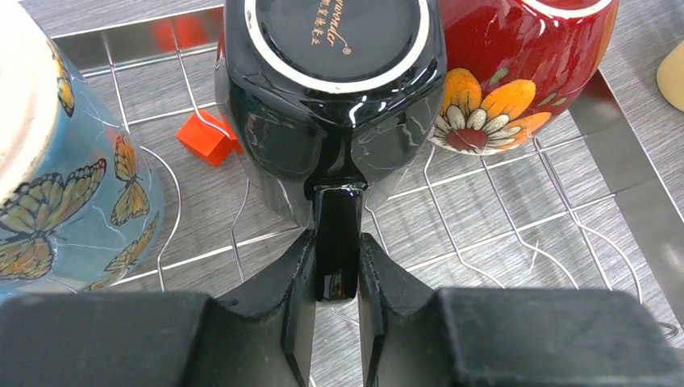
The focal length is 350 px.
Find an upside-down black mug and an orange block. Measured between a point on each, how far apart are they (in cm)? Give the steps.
Upside-down black mug: at (335, 81), depth ≈ 9.8 cm
Orange block: at (209, 137), depth ≈ 21.7 cm
Difference in the image plane ≈ 8.1 cm
Depth difference = 21.7 - 9.8 = 11.9 cm
Straight-line distance = √(difference in the image plane² + depth difference²) = √(8.1² + 11.9²) = 14.4 cm
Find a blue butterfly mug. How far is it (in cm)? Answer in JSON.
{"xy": [73, 185], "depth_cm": 9.4}
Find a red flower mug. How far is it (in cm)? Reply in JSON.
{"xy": [516, 72], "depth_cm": 14.9}
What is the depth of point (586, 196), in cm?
26.4
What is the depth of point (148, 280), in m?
0.217
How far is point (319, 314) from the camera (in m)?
0.224
